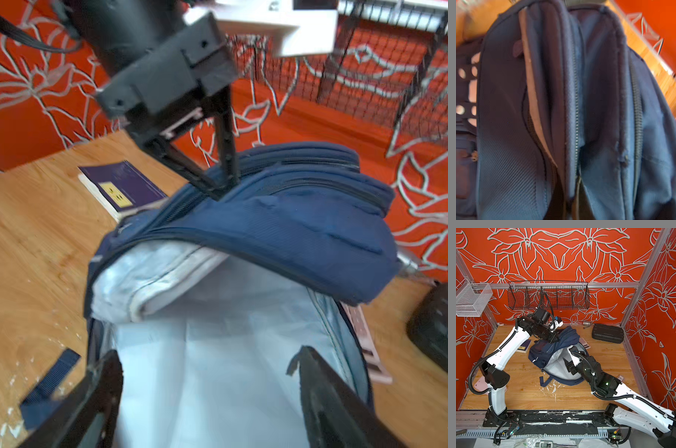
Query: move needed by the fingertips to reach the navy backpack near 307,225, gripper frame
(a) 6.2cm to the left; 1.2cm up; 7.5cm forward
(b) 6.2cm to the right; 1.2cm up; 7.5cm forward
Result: b
